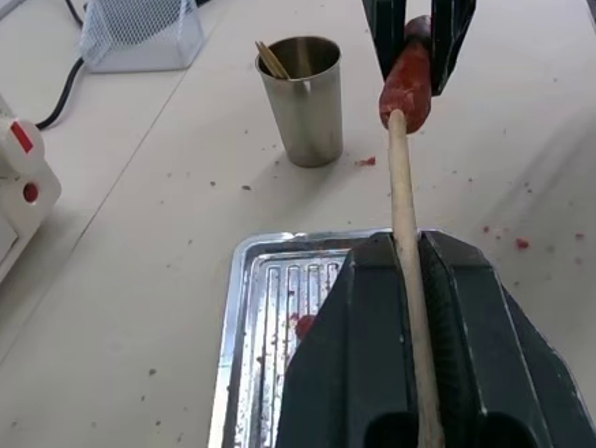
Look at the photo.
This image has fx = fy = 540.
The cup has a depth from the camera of 364 millimeters.
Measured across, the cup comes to 50 millimeters.
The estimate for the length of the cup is 94 millimeters.
